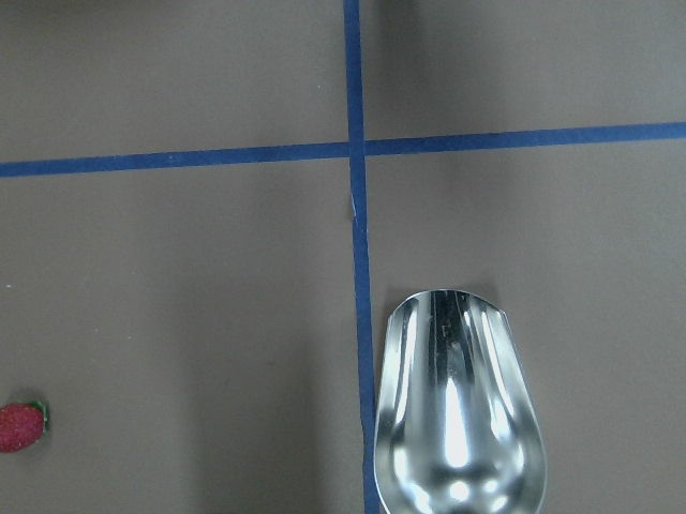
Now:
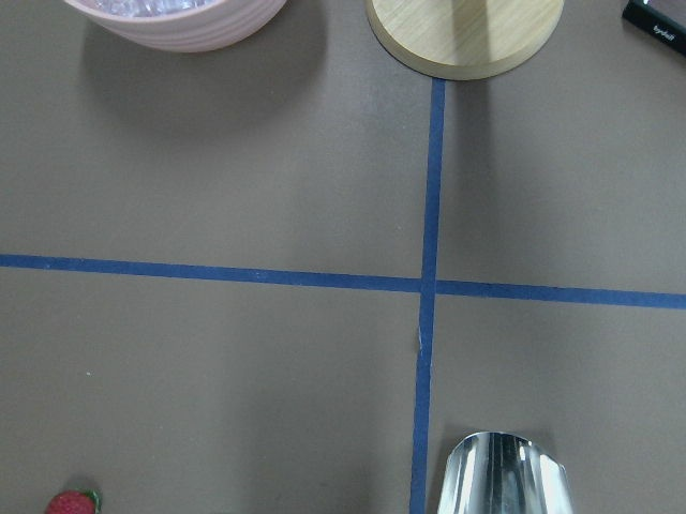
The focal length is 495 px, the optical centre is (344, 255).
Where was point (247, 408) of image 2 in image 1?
[181, 299]
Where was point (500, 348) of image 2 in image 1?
[437, 205]
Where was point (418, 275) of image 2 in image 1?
[345, 138]
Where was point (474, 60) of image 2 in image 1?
out of view
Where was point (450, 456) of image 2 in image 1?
[390, 320]
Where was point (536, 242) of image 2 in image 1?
[468, 86]
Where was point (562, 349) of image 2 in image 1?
[501, 198]
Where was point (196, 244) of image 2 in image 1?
[98, 133]
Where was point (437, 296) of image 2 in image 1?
[368, 158]
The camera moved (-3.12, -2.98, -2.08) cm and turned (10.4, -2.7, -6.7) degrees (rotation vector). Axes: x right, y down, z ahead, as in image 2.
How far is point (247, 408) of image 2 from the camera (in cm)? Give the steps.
Match in image 1: (181, 299)
Lens distortion: small
With the camera's turn undone = (181, 299) rotated by (-10.4, 2.7, 6.7) degrees = (193, 372)
Shift in x = 193 − 247 = -54 px
Pixels from centre = 193 − 344 = -151 px
Depth = (focal length × move right − pixels from centre × move ahead) / shift = (495 × (-3.12) − (-151) × (-2.08)) / (-54) = (-1544.4 − 314.08) / (-54) = -1858.48 / (-54) = 34.4 cm
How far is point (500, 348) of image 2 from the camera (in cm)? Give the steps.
Match in image 1: (437, 205)
Lens distortion: small
With the camera's turn undone = (437, 205) rotated by (-10.4, 2.7, 6.7) degrees = (461, 308)
Shift in y = 308 − 348 = -40 px
Pixels from centre = 308 − 255 = 53 px
Depth = (focal length × move down − pixels from centre × move ahead) / shift = (495 × (-2.98) − 53 × (-2.08)) / (-40) = (-1475.1 − (-110.24)) / (-40) = -1364.86 / (-40) = 34.1 cm
